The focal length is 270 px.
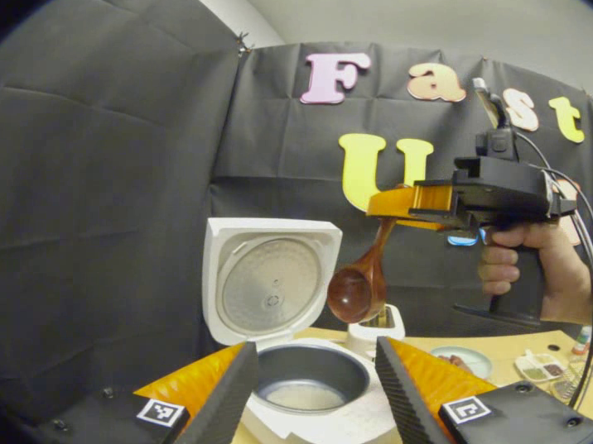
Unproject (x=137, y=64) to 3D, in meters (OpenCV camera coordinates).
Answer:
(-0.552, -0.613, 0.620)

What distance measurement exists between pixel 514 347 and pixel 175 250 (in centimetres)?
130.4

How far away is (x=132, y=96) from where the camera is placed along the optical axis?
64.7 centimetres

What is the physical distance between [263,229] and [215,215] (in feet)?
2.385

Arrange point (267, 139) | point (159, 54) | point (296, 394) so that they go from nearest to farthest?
point (296, 394)
point (159, 54)
point (267, 139)

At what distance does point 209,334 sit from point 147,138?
920mm

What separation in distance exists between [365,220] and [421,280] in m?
0.331

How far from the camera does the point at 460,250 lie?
2.690 feet

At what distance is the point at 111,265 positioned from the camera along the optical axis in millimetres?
652

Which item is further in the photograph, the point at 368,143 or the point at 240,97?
the point at 240,97

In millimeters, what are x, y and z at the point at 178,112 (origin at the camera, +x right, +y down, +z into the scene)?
(-449, -466, 844)

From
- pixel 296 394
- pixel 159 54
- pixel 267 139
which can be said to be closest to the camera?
pixel 296 394

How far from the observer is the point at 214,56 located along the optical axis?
3.109ft

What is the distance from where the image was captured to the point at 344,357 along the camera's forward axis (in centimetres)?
45.3

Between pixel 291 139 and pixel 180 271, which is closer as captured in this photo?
pixel 180 271

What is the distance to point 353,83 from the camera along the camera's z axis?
0.983 metres

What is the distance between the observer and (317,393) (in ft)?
1.497

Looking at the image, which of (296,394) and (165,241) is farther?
(165,241)

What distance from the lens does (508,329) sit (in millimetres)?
733

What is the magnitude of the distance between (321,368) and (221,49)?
145.2 cm

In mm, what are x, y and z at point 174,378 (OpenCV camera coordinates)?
(-56, 78, 89)

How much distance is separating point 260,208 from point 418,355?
0.946 m

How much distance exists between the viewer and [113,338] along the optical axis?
62.0 cm
